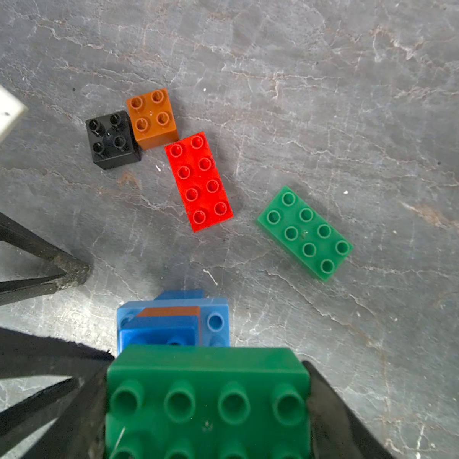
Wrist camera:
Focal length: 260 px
What width must the gripper clear to close on the green oblong brick located at 305,233 in centimeters?
3.3 cm, roughly.
So how far is the orange square brick located at 151,116 from the black square brick located at 111,138 in centimeters?
It comes to 3.4 cm.
Roughly how long would you say the green oblong brick located at 305,233 is in centimeters?
It comes to about 6.4 cm.
So how far is the green oblong brick located at 305,233 from the red oblong brick located at 199,180 in centimeters?
My estimate is 8.4 cm.
